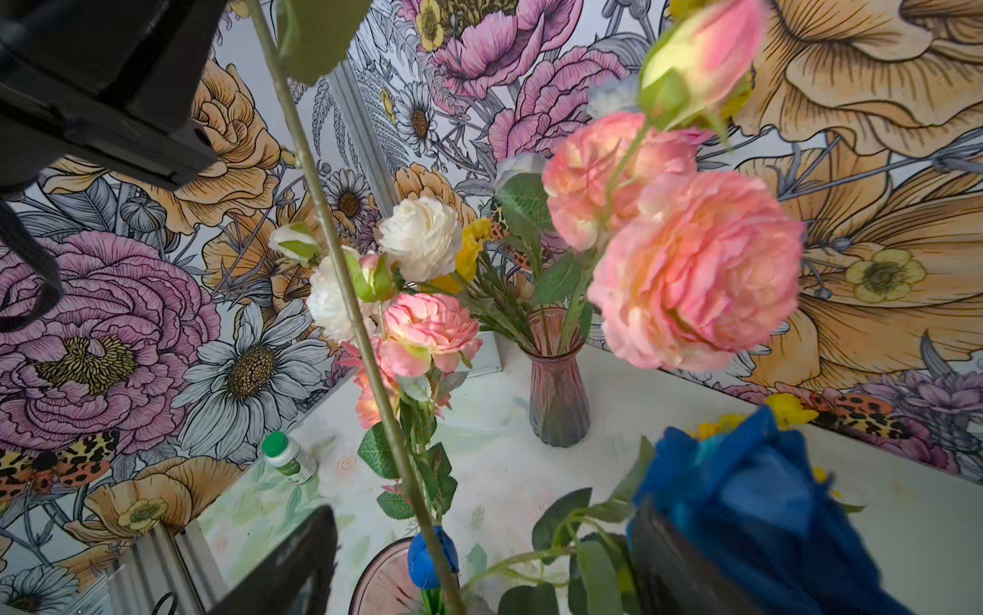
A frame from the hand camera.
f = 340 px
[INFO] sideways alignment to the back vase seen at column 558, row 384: 0.110 m to the right
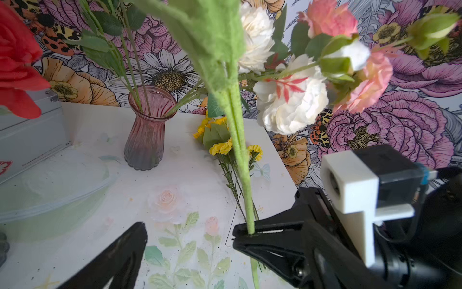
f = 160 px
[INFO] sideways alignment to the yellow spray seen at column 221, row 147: 0.017 m to the left
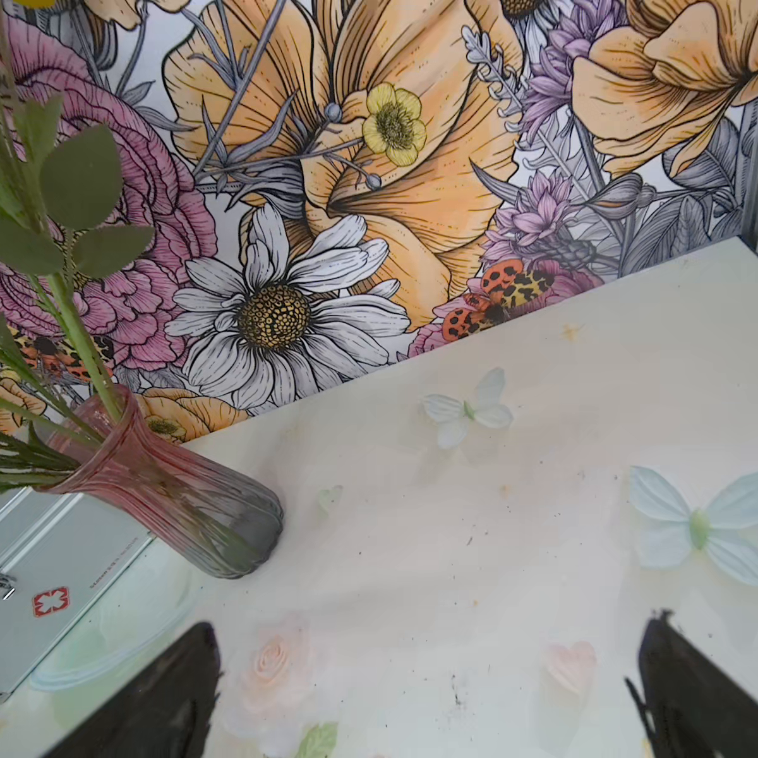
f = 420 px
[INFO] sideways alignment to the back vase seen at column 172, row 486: 0.239 m to the left
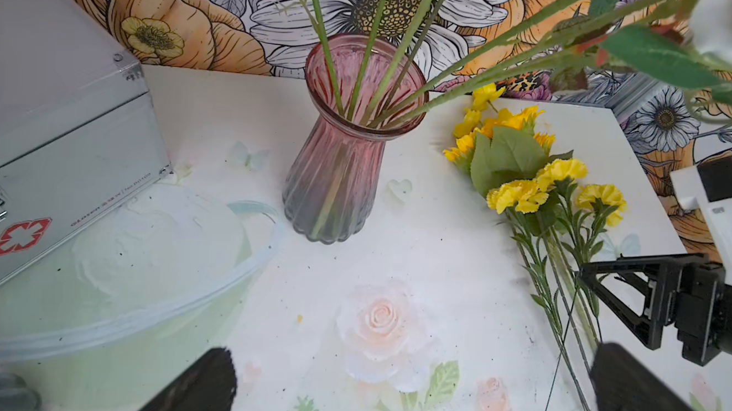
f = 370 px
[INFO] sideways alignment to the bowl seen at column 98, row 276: 0.295 m to the left
